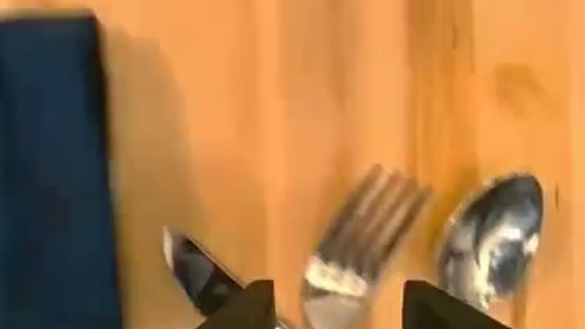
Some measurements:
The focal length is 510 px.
| estimated 3D distance, the surface at (57, 158) to the surface at (313, 21) | 11 centimetres |
| distance from camera to the surface at (321, 32) | 20 centimetres |
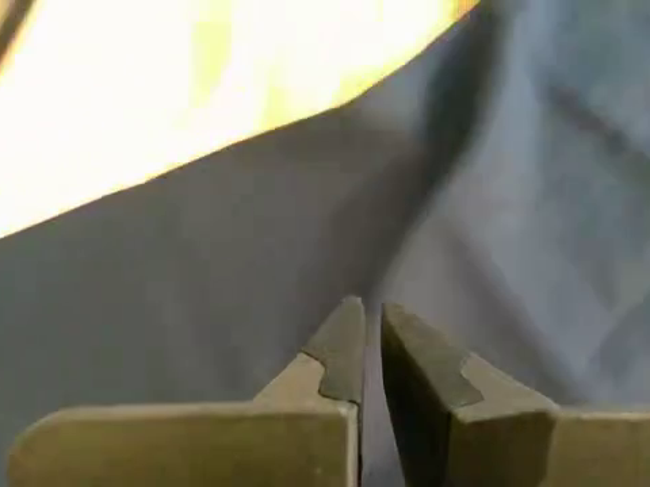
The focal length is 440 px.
| estimated 3D distance, the surface at (305, 257) to the surface at (129, 39) | 17 centimetres |
| distance from camera to the surface at (566, 398) | 16 centimetres |
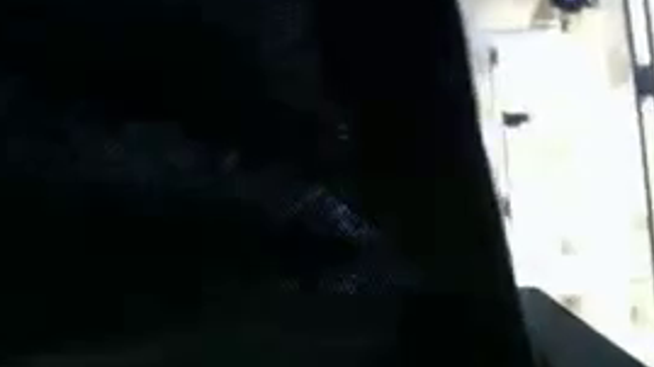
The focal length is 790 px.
| estimated 3D distance, the surface at (557, 339) to the surface at (594, 200) | 286 centimetres |
| distance from camera to the surface at (594, 239) | 278 centimetres |
